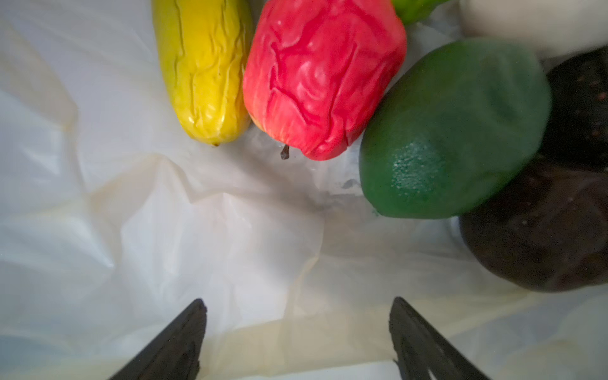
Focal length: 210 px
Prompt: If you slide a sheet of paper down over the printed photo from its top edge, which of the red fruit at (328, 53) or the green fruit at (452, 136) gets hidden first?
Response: the red fruit

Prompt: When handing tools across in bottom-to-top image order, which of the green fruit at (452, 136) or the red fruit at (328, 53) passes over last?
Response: the red fruit

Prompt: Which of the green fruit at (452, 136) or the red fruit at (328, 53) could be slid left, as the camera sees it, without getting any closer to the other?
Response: the red fruit

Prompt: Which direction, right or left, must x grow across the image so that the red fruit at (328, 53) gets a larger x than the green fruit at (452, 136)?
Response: left

